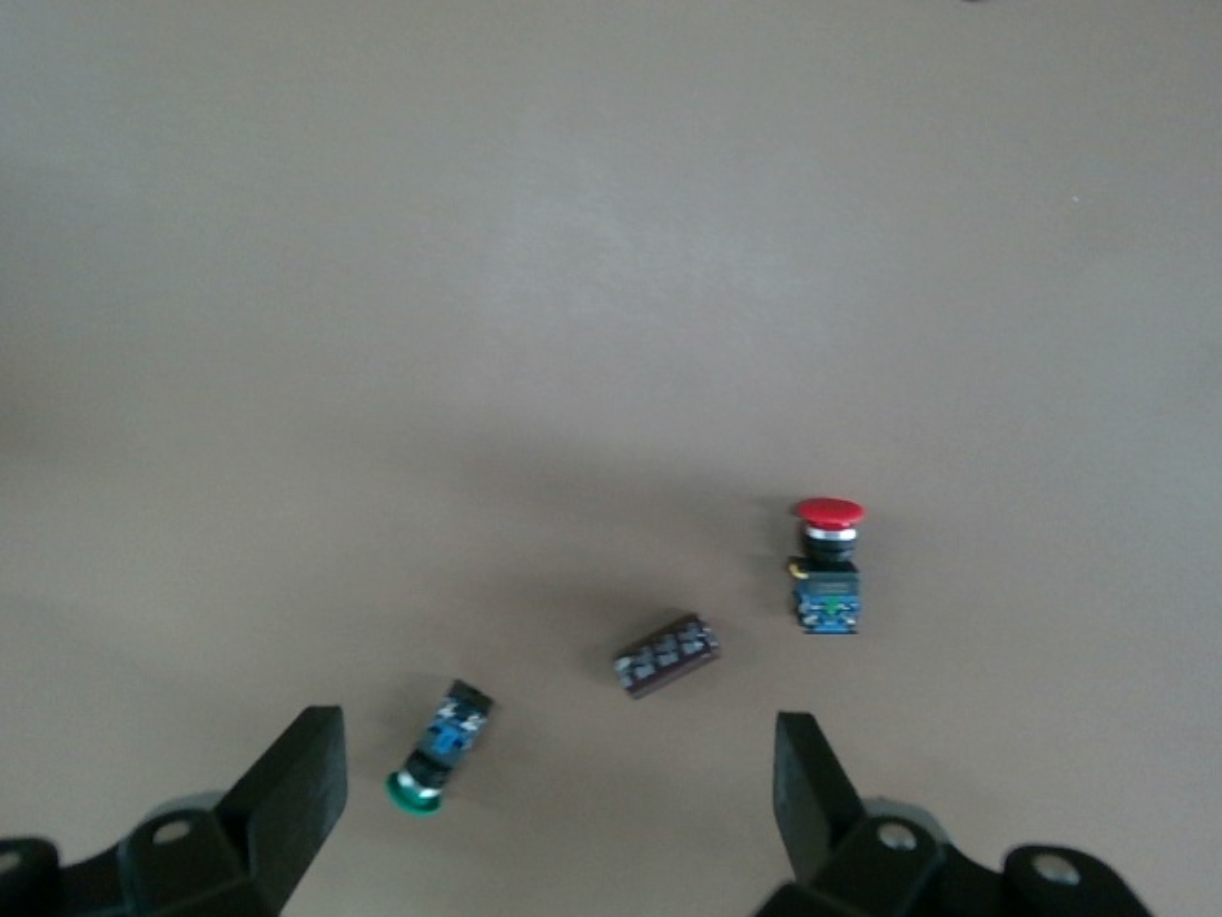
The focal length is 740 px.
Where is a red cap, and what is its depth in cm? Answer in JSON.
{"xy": [825, 514], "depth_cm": 44.5}
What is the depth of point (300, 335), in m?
0.459
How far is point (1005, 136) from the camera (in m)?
0.429
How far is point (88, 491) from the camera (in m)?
0.478
